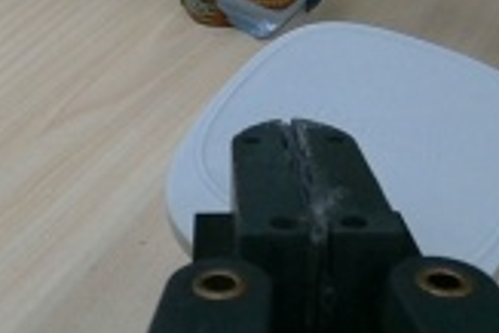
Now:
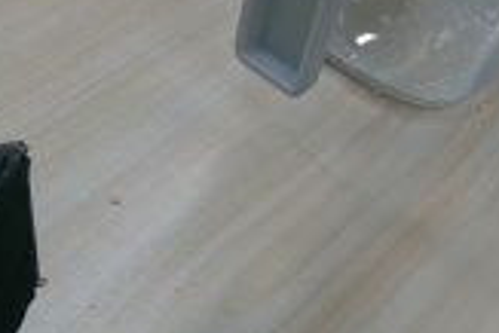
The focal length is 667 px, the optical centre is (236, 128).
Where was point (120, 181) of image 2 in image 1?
out of view
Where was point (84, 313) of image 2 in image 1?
out of view
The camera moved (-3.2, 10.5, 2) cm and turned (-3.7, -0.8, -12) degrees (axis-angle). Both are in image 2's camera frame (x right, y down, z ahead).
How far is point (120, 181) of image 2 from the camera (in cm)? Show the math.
In image 1: out of view, so can't triangulate
Depth ≈ 16.5 cm
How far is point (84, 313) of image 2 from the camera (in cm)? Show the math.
In image 1: out of view, so can't triangulate
Depth ≈ 14.2 cm
